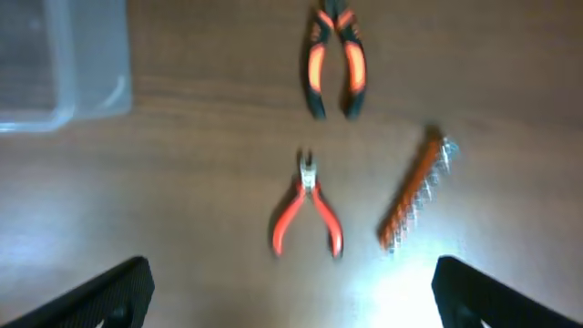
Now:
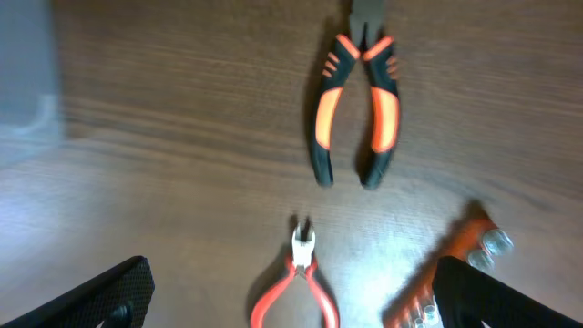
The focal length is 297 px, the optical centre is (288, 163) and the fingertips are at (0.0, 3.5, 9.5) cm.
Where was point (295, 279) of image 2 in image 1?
[304, 200]
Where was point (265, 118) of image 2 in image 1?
[273, 78]
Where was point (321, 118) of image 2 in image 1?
[312, 68]
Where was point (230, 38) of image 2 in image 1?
[247, 25]
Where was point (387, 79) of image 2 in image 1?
[354, 38]
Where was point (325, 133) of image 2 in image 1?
[316, 79]
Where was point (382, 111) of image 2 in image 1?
[353, 61]
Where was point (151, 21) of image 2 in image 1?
[194, 16]
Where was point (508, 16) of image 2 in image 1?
out of view
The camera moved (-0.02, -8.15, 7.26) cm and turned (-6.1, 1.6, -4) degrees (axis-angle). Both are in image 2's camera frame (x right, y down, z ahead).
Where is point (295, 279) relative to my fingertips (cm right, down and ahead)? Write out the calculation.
Same point in image 1: (304, 200)
Lens distortion: small
Corrected for the turn = (304, 200) rotated by (6.1, -1.6, 4) degrees = (294, 169)
Shift in y = 169 − 279 = -110 px
Pixels from centre = 169 − 163 = 6 px
Depth = (focal length × move down − pixels from centre × move ahead) / shift = (297 × (-8.15) − 6 × 7.26) / (-110) = (-2420.55 − 43.56) / (-110) = -2464.11 / (-110) = 22.4 cm
Right of the camera = (x − centre x) × depth / focal length = (295 − 288) × 22.4 / 297 = 0.5 cm
Down from the camera = (y − centre y) × depth / focal length = (279 − 163) × 22.4 / 297 = 8.7 cm
From the fingertips = (right, down, depth) − fingertips = (0.5, 8.7, 22.4) − (0.0, 3.5, 9.5) = (0.5, 5.2, 12.9) cm
Would the fingertips close on that exact spot? no
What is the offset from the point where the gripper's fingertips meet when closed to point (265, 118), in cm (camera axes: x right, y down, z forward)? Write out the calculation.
Same point in image 1: (273, 78)
Lens distortion: small
Corrected for the turn = (273, 78) rotated by (6.1, -1.6, 4) degrees = (271, 41)
Shift in y = 41 − 118 = -77 px
Pixels from centre = 41 − 163 = -122 px
Depth = (focal length × move down − pixels from centre × move ahead) / shift = (297 × (-8.15) − (-122) × 7.26) / (-77) = (-2420.55 − (-885.72)) / (-77) = -1534.83 / (-77) = 19.9 cm
Right of the camera = (x − centre x) × depth / focal length = (265 − 288) × 19.9 / 297 = -1.5 cm
Down from the camera = (y − centre y) × depth / focal length = (118 − 163) × 19.9 / 297 = -3.0 cm
From the fingertips = (right, down, depth) − fingertips = (-1.5, -3.0, 19.9) − (0.0, 3.5, 9.5) = (-1.5, -6.5, 10.4) cm
Would the fingertips close on that exact spot? no
